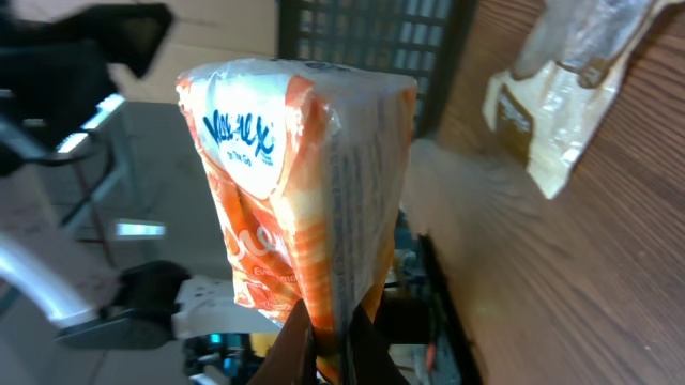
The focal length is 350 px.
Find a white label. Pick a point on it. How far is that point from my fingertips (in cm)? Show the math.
Where the fingertips would meet: pixel (338, 318), depth ~ 9.5 cm
White label: pixel (243, 119), depth ~ 6.8 cm
Ahead = object depth - fingertip depth = 6.8 - 9.5 = -2.7 cm
Right of the fingertips ~ -1.9 cm
Down from the fingertips ~ -4.9 cm
Distance = sqrt(ahead**2 + right**2 + down**2) = sqrt((-2.7)**2 + (-1.9)**2 + (-4.9)**2) = 5.9 cm
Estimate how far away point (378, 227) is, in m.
0.079
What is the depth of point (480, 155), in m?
0.443
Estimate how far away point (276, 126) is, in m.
0.063
